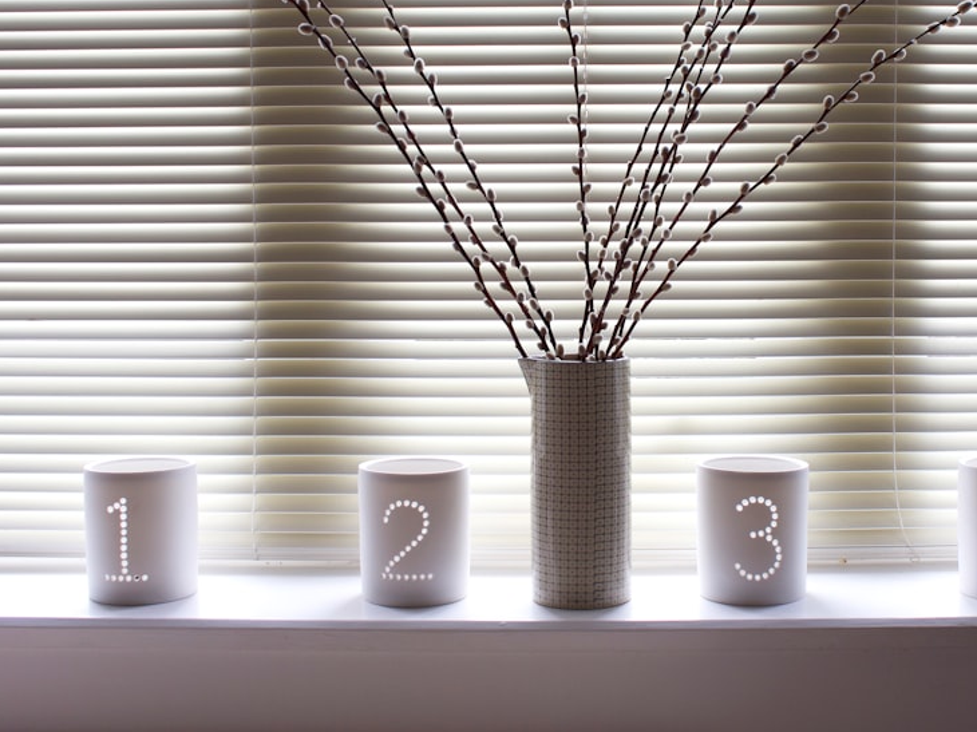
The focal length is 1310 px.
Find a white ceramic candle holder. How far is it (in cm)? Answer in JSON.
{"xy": [139, 530], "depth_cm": 91.5}
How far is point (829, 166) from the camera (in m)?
0.99
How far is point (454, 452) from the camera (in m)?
0.99
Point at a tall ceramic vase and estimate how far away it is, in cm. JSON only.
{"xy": [580, 481], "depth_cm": 89.8}
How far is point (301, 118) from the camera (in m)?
0.99
